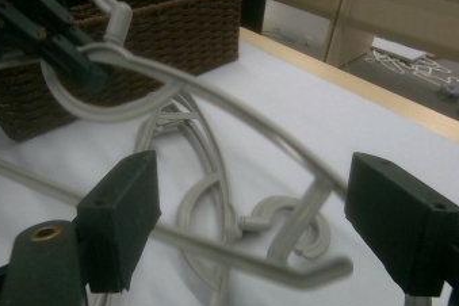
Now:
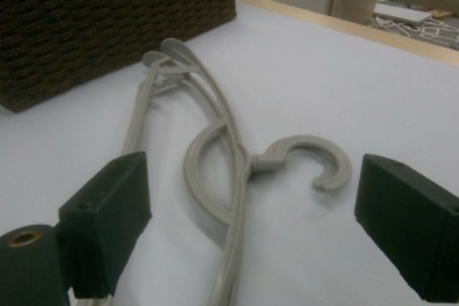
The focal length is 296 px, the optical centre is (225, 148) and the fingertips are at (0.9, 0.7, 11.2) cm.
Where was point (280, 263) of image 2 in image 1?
out of view
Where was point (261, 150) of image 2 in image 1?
[249, 211]
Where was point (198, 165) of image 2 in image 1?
[191, 215]
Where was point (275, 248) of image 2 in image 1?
out of view
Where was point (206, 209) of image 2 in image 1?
[194, 267]
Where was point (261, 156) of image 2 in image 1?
[249, 218]
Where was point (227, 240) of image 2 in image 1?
[211, 302]
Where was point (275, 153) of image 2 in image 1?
[262, 215]
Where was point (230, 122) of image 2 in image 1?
[223, 177]
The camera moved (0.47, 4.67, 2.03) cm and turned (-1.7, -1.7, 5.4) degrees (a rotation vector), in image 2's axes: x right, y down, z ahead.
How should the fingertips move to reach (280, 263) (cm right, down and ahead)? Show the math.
Same point in image 1: out of view, so can't triangulate
Estimated depth ≈ 20.1 cm
Right of the camera = (x − centre x) × depth / focal length = (280 − 225) × 20.1 / 296 = 3.7 cm
Down from the camera = (y − centre y) × depth / focal length = (263 − 148) × 20.1 / 296 = 7.8 cm
Offset = (right, down, depth) − fingertips = (3.7, 7.8, 20.1) − (0.9, 0.7, 11.2) = (2.8, 7.1, 8.9) cm
Between the fingers? no
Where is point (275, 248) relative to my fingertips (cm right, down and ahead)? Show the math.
Same point in image 1: out of view, so can't triangulate
Estimated depth ≈ 20.9 cm
Right of the camera = (x − centre x) × depth / focal length = (275 − 225) × 20.9 / 296 = 3.5 cm
Down from the camera = (y − centre y) × depth / focal length = (248 − 148) × 20.9 / 296 = 7.1 cm
Offset = (right, down, depth) − fingertips = (3.5, 7.1, 20.9) − (0.9, 0.7, 11.2) = (2.6, 6.4, 9.7) cm
Between the fingers? no
